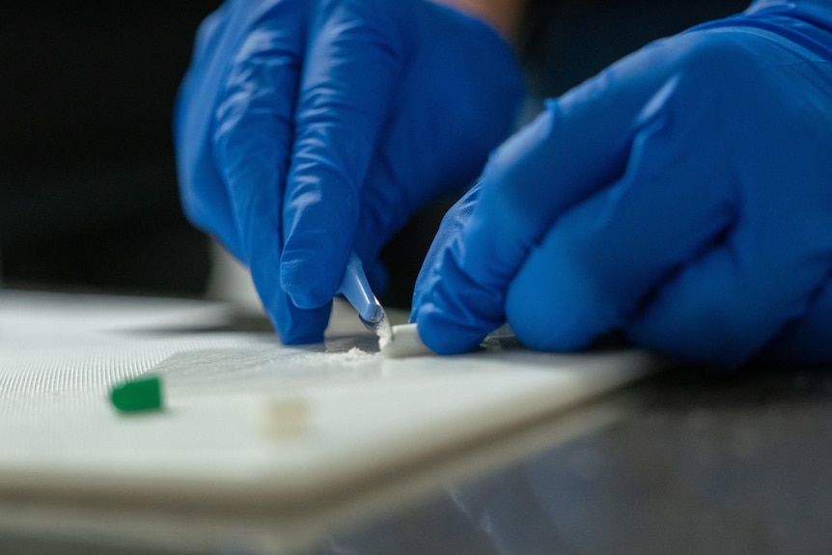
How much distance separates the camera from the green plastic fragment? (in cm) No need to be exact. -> 22 cm
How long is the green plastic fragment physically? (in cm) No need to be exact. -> 1 cm
